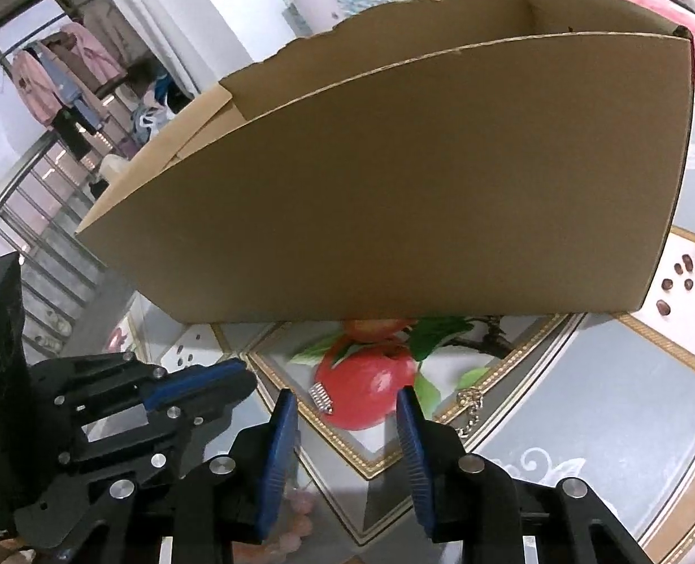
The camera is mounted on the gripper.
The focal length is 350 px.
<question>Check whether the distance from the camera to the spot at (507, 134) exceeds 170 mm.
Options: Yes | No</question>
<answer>No</answer>
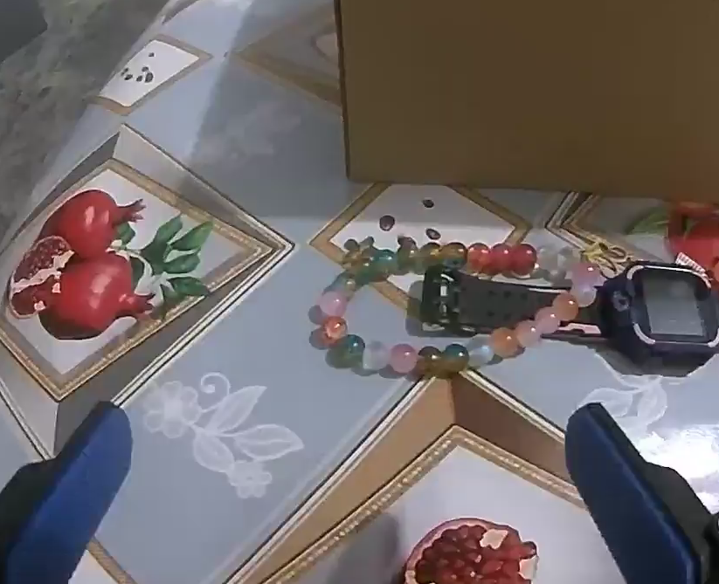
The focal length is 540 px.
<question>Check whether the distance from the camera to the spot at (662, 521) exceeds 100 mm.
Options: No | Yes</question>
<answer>No</answer>
